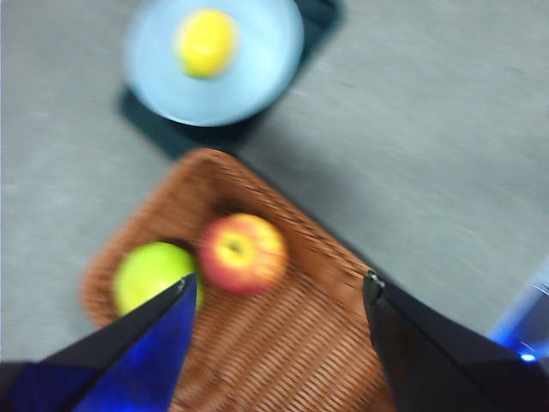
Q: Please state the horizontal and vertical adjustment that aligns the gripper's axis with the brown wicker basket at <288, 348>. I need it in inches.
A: right: 0.3, then down: 7.1
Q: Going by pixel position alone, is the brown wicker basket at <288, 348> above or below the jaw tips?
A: below
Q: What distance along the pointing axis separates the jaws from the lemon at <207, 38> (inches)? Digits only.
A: 13.2
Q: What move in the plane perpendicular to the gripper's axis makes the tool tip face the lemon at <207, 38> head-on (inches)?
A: left: 3.1, then up: 3.7
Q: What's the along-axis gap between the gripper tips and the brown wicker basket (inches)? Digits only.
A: 7.1
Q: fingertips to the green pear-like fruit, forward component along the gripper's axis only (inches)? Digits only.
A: 7.5
